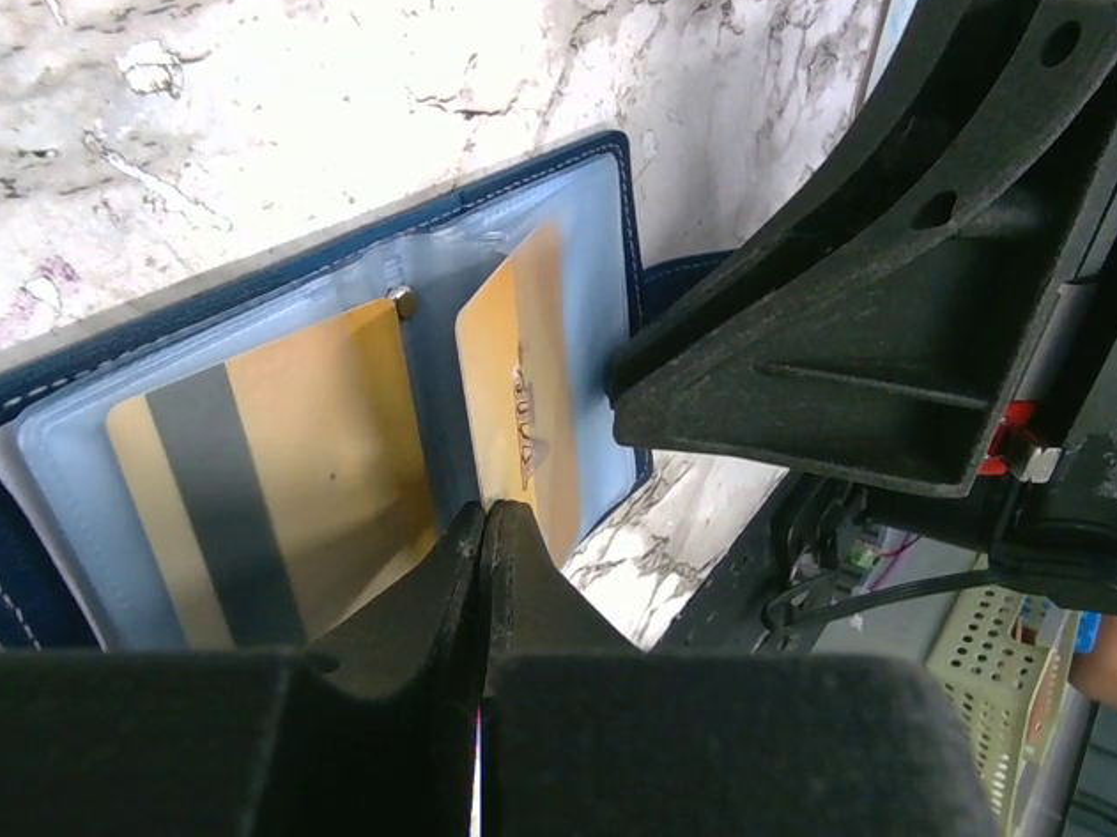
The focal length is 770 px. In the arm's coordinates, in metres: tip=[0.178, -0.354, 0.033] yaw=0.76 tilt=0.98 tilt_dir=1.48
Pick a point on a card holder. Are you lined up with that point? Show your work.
Card holder: pixel (439, 245)
Spot straight below the gripper: (425, 493)
Error right in the image ≈ 0.004 m
Error up in the image ≈ 0.050 m
Image right, in the arm's axes = (cos(yaw), sin(yaw)) = (cos(0.76), sin(0.76)) = (0.725, 0.689)
Image up, in the arm's axes = (-sin(yaw), cos(yaw)) = (-0.689, 0.725)
Move = error right · image right + error up · image up = 0.004 · (0.725, 0.689) + 0.050 · (-0.689, 0.725) = (-0.032, 0.039) m
Target = tip + move = (0.178, -0.354) + (-0.032, 0.039) = (0.146, -0.315) m
Length of the move = √((-0.032)² + 0.039²) = 0.050 m
Lined up (within 0.02 m)? 0.050 ≥ 0.02, so no
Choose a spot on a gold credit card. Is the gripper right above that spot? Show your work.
Gold credit card: pixel (268, 448)
Spot straight below the gripper: (425, 493)
Error right in the image ≈ -0.034 m
Error up in the image ≈ 0.019 m
Image right, in the arm's axes = (cos(yaw), sin(yaw)) = (cos(0.76), sin(0.76)) = (0.725, 0.689)
Image up, in the arm's axes = (-sin(yaw), cos(yaw)) = (-0.689, 0.725)
Move = error right · image right + error up · image up = -0.034 · (0.725, 0.689) + 0.019 · (-0.689, 0.725) = (-0.038, -0.010) m
Target = tip + move = (0.178, -0.354) + (-0.038, -0.010) = (0.140, -0.364) m
Length of the move = √((-0.038)² + (-0.010)²) = 0.039 m
Lined up (within 0.02 m)? 0.039 ≥ 0.02, so no
